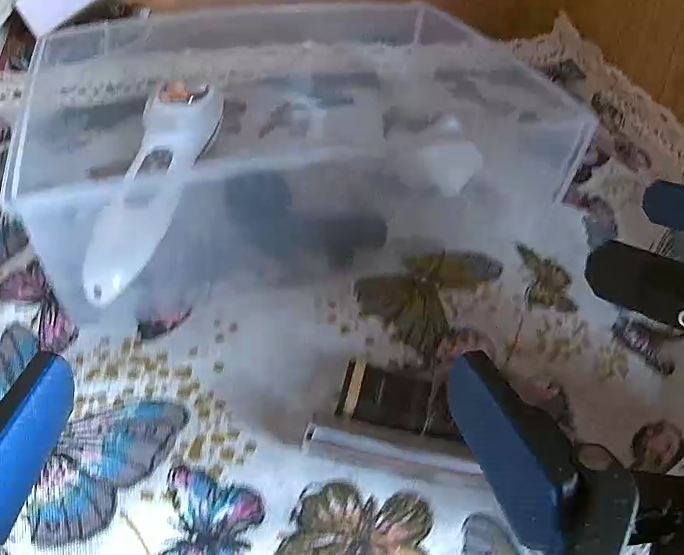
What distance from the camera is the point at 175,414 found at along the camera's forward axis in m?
0.16

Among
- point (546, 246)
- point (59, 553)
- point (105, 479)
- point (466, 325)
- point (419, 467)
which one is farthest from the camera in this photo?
point (546, 246)

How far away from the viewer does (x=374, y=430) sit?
156mm

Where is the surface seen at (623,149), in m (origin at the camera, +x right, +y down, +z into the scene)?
(0.240, -0.097, 0.341)

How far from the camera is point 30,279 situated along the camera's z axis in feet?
0.59

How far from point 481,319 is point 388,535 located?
0.10m

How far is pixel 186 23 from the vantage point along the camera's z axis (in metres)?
0.23

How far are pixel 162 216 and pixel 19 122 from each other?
71 mm

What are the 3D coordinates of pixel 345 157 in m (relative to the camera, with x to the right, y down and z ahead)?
(0.002, -0.040, 0.156)

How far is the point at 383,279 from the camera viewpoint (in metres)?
0.21

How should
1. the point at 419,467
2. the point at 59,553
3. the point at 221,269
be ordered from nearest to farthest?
the point at 59,553 → the point at 419,467 → the point at 221,269

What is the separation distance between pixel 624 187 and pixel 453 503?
0.860ft

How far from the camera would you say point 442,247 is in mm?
230

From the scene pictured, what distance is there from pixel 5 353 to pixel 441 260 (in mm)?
196

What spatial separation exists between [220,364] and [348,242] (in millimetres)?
73

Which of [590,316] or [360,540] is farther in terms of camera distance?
[590,316]

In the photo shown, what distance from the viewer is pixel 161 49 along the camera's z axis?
0.843 ft

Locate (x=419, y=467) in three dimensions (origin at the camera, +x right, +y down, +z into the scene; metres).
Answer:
(0.029, 0.068, 0.160)

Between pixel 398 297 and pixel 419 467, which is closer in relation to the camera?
pixel 419 467

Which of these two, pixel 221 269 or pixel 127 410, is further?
pixel 221 269

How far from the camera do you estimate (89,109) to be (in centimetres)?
25.9

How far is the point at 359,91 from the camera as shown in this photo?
1.089 ft

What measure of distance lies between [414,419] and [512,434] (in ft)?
0.26
